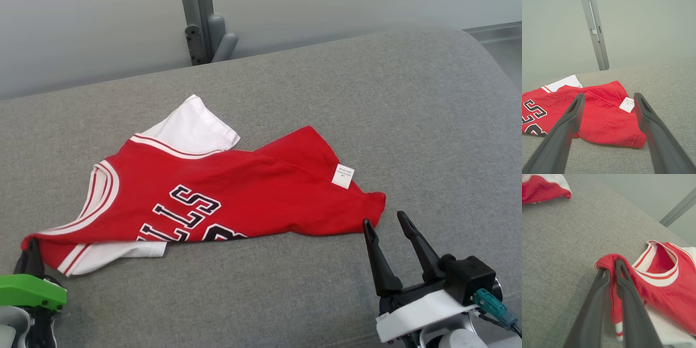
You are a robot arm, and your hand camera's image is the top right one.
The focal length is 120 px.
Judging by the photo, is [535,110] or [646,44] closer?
[535,110]

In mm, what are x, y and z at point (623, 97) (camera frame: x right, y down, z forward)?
(32, 25, 281)

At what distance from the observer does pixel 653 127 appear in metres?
0.07

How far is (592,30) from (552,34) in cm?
24.9

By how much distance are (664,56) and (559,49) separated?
2.138ft

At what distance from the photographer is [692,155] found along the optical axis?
17.6cm

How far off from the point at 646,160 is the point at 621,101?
12.5 cm

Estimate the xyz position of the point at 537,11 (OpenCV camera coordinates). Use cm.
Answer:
(-39.8, -42.5, 66.3)

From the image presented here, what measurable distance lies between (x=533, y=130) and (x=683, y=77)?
0.39 metres

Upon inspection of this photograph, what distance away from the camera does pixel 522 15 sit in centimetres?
67.8

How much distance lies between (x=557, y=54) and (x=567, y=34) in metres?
0.15

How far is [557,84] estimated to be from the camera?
1.365 ft

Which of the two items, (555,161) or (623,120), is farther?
(623,120)

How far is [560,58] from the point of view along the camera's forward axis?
0.80 meters

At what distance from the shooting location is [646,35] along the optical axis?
2.308ft

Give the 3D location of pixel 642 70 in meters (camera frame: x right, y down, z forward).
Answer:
(0.114, -0.054, 0.420)

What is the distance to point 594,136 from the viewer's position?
21.4 centimetres

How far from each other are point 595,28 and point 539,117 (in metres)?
0.59

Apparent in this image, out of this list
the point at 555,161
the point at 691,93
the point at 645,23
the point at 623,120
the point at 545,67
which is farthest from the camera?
the point at 545,67

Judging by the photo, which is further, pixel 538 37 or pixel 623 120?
pixel 538 37

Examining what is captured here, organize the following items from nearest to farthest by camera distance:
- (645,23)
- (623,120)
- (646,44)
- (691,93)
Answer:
1. (623,120)
2. (691,93)
3. (645,23)
4. (646,44)

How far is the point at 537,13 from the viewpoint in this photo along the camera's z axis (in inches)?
26.25

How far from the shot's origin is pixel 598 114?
0.816 ft
